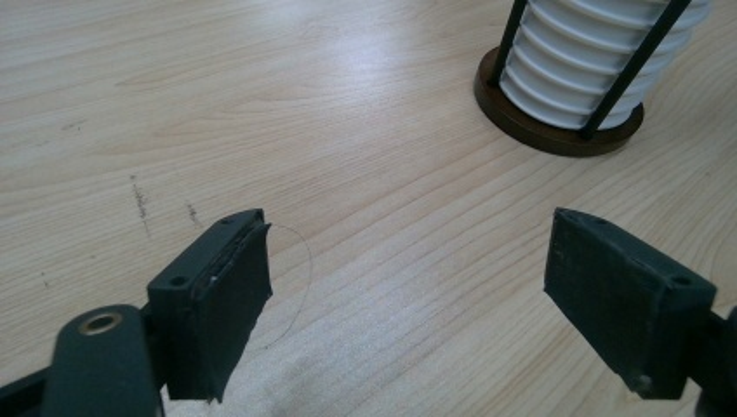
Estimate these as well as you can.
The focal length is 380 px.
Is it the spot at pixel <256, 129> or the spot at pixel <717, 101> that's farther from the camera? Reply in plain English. Looking at the spot at pixel <256, 129> and the spot at pixel <717, 101>, the one further back is the spot at pixel <717, 101>.
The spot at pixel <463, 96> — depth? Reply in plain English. The image puts the spot at pixel <463, 96> at a depth of 251 millimetres.
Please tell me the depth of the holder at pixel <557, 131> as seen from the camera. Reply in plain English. The image puts the holder at pixel <557, 131> at a depth of 221 millimetres.
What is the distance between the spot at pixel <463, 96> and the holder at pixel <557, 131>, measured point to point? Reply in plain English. The holder at pixel <557, 131> lies at a distance from the spot at pixel <463, 96> of about 64 millimetres.
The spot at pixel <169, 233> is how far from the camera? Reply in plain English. Seen from the camera, the spot at pixel <169, 233> lies at a depth of 177 millimetres.
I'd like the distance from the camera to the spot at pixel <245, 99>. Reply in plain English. Measured from the camera, the spot at pixel <245, 99> is 234 millimetres away.
